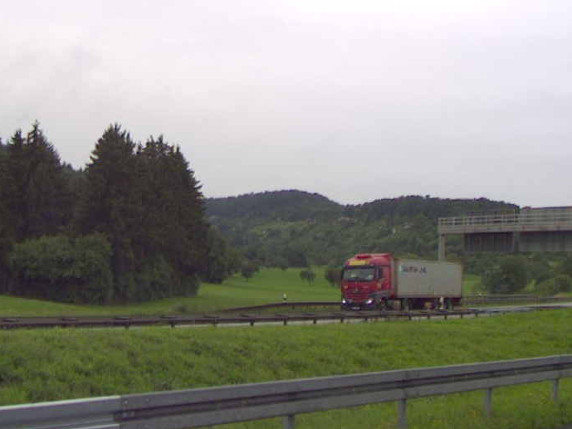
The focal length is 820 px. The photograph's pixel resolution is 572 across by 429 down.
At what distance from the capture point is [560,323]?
28.0 metres

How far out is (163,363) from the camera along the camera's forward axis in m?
11.7

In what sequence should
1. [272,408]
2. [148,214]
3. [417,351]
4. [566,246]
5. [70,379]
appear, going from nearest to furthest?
[272,408] < [70,379] < [417,351] < [148,214] < [566,246]

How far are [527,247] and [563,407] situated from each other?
77.5 metres

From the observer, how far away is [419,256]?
6151 centimetres

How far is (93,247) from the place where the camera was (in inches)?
2809

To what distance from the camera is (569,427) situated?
10.3 meters

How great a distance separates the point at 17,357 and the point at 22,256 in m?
64.4

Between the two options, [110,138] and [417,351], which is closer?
[417,351]

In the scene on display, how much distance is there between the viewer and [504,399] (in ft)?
41.4

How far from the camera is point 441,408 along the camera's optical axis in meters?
10.7

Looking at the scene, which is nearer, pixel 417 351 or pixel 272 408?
pixel 272 408

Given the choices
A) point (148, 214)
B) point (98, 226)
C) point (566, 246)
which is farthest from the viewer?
point (566, 246)

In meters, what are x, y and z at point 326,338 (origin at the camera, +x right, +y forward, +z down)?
(0.74, 16.57, 2.33)

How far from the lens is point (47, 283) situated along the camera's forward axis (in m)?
71.8

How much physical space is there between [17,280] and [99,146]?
14.3 metres

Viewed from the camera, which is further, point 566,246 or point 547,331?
point 566,246

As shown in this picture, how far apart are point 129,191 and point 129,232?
3795 mm

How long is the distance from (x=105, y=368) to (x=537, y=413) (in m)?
5.41

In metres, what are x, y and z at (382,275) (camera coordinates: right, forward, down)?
(5.93, 56.35, 3.87)

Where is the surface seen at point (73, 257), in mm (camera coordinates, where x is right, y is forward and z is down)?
(-18723, 71270, 3522)

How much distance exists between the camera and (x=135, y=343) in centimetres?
1245

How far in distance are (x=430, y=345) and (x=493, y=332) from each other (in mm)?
5765
